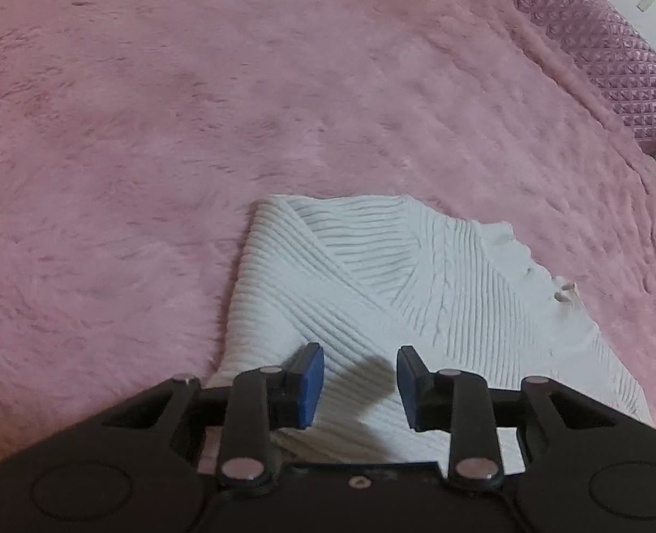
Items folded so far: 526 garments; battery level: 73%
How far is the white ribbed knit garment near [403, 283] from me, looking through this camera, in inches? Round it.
8
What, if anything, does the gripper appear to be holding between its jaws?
Nothing
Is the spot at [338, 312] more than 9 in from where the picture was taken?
no
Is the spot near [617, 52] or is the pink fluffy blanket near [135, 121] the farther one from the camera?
spot near [617, 52]
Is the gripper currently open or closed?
Open
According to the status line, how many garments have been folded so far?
526 garments
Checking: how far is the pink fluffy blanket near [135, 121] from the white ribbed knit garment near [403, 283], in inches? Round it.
6
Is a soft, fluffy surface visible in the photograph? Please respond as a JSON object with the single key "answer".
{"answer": "yes"}
